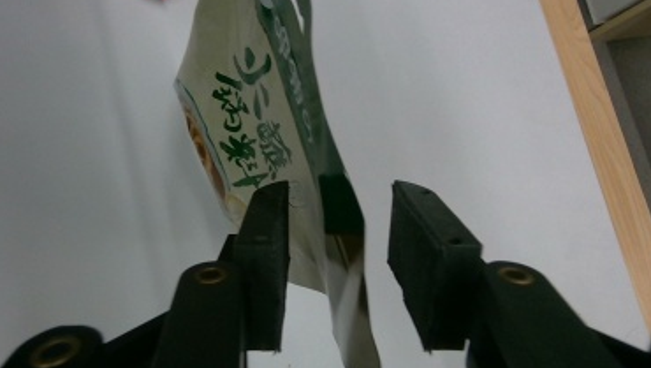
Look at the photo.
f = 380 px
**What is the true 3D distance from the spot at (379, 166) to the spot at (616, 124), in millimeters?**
Straight line: 312mm.

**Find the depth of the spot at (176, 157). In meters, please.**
It's about 0.247m away.

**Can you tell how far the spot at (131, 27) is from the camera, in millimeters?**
I'd estimate 252mm.

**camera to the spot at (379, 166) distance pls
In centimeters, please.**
Depth: 29.7cm.

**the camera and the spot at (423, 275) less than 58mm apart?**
no

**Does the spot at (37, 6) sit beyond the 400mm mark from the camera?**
no

